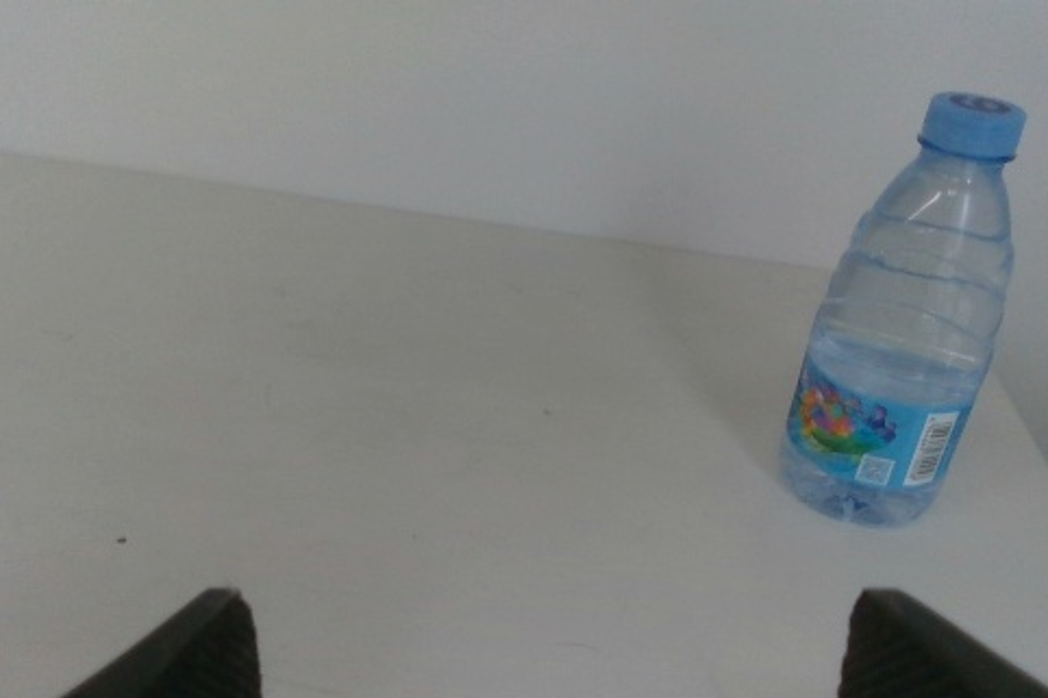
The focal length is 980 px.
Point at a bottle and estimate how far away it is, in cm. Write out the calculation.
Pixel: (899, 357)
Endpoints: (843, 518), (984, 97)
Apparent size = √((984 - 843)² + (518 - 97)²) = 444 px
True size ≈ 16.6 cm
Distance from the camera = focal length · true size / apparent size = 980 · 16.6 / 444 = 36.6 cm
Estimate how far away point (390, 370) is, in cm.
47.6
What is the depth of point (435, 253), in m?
0.599
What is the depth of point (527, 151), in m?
0.615
